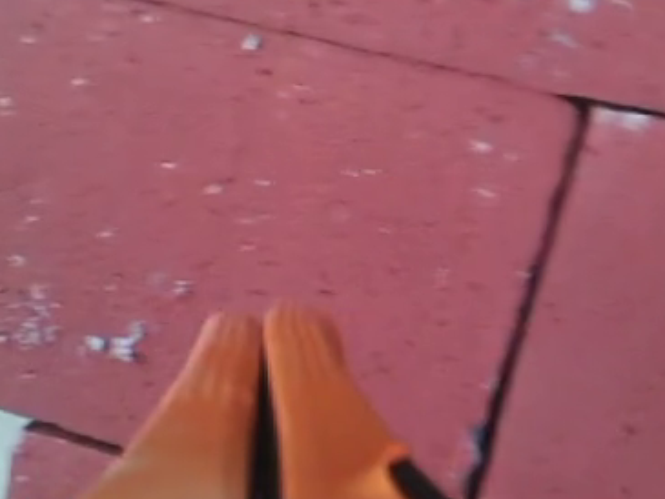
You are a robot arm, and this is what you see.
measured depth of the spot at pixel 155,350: 0.242 m.
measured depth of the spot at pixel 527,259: 0.219 m.
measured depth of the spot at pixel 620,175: 0.210 m.
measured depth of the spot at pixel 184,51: 0.218 m.
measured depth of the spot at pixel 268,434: 0.101 m.
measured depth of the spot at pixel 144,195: 0.230 m.
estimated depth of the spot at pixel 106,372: 0.245 m.
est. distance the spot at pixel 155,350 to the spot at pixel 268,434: 0.146 m.
